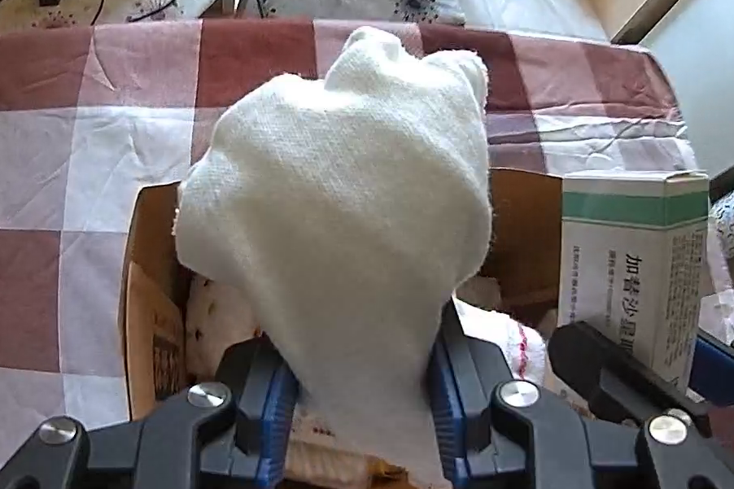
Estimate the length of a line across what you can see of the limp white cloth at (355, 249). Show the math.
Actual size ≈ 6.3 cm
Opposite edges: (175, 217), (477, 271)
Size in the image = √((477 − 175)² + (271 − 217)²) = 307 px
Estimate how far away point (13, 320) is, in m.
0.289
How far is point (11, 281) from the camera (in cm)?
30.0
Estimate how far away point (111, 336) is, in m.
0.304
